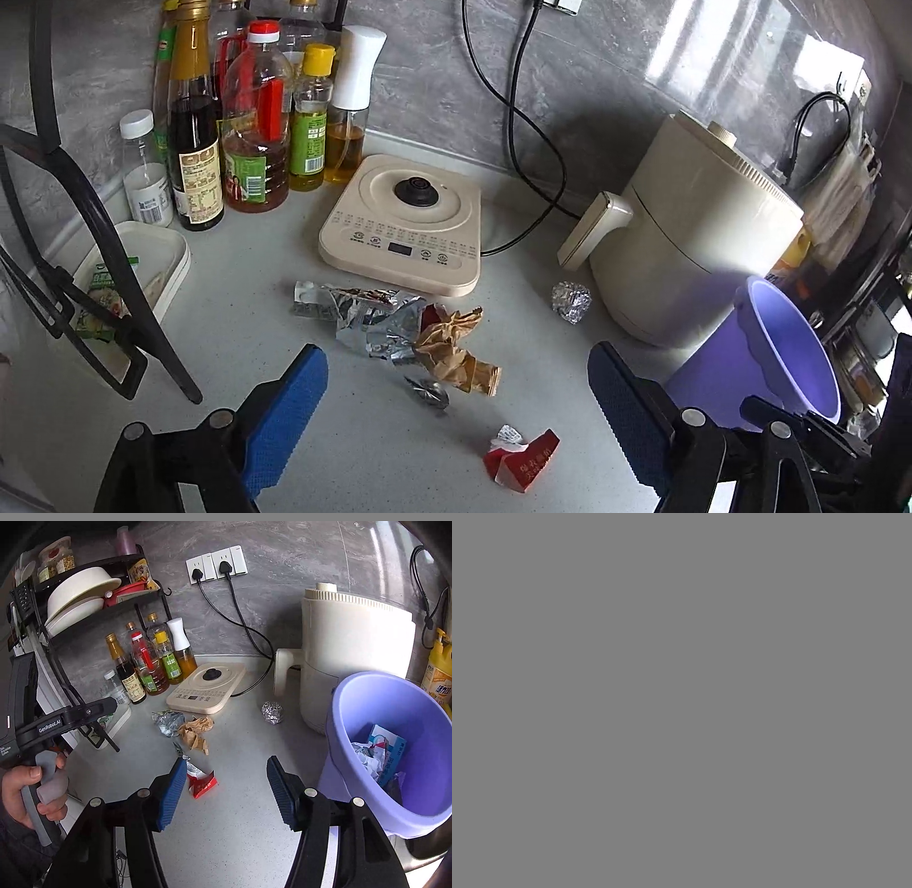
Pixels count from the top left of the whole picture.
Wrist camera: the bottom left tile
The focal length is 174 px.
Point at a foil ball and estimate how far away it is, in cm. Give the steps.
Location: (271, 713)
Endpoints: (262, 713), (283, 713)
Size in the image = 283 − 262 = 21 px
Real size ≈ 4.3 cm
Depth = focal length × real size ÷ size in the image = 174 × 4.3 ÷ 21 = 35.6 cm
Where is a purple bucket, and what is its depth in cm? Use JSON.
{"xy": [346, 774], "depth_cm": 9.3}
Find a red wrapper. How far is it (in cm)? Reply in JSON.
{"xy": [201, 782], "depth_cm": 26.8}
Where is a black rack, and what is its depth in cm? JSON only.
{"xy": [104, 613], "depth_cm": 29.2}
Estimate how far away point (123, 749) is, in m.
0.38
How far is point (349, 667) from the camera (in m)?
0.19
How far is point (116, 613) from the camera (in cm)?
45.3
